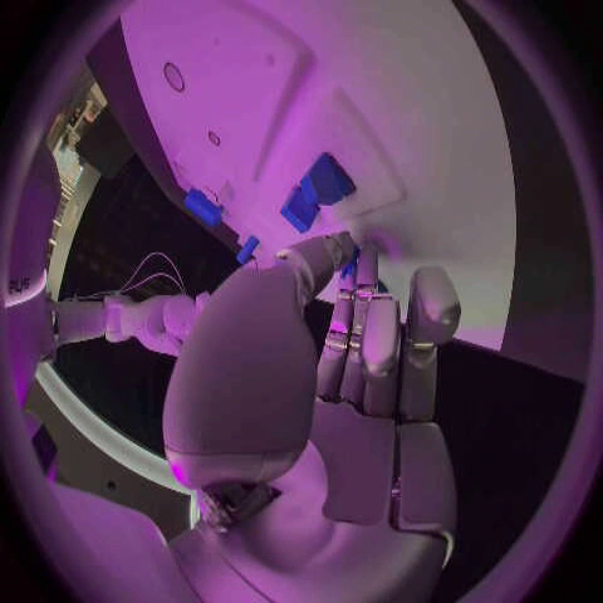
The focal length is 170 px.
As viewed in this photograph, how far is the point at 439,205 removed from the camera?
0.061 meters

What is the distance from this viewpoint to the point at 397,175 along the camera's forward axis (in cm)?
6.4

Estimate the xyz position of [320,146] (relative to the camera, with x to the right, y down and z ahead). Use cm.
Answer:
(1.0, -6.2, 7.1)

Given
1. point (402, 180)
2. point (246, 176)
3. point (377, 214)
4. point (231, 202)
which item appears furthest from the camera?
point (231, 202)

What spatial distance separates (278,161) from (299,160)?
0.020 meters

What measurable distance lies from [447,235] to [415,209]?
0.022 metres

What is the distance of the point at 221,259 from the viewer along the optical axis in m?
0.645

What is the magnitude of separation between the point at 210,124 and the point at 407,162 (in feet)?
0.422

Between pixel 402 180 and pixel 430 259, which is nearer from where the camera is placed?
pixel 402 180

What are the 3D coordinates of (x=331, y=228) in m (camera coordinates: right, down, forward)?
(0.023, -0.046, 0.127)

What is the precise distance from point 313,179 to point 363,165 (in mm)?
25

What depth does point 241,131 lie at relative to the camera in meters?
0.084

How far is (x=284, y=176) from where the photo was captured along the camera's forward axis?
0.349ft

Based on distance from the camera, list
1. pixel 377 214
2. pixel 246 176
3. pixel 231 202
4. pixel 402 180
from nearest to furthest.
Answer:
pixel 402 180, pixel 377 214, pixel 246 176, pixel 231 202

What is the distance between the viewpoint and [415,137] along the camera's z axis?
4.6 cm

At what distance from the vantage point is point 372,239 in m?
0.111

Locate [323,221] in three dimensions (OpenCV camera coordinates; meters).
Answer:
(0.016, -0.048, 0.123)

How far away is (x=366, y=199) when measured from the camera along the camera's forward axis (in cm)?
8.1

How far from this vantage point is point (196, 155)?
128 mm

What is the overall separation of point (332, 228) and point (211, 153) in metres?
0.122

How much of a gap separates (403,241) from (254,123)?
108 mm

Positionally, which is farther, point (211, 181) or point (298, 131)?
point (211, 181)

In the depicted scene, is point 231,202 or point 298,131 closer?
point 298,131
